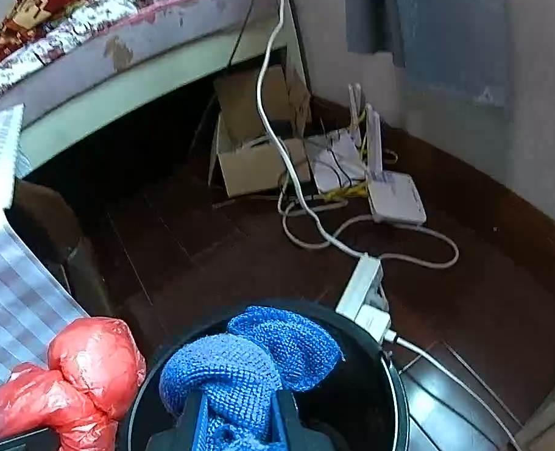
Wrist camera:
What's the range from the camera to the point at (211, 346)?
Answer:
11.9 cm
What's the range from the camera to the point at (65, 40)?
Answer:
62.7 cm
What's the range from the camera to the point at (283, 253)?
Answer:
72.2 cm
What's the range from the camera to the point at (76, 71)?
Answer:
66.6 cm
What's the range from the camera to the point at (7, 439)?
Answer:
11.5 cm
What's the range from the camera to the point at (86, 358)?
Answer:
15.9 cm
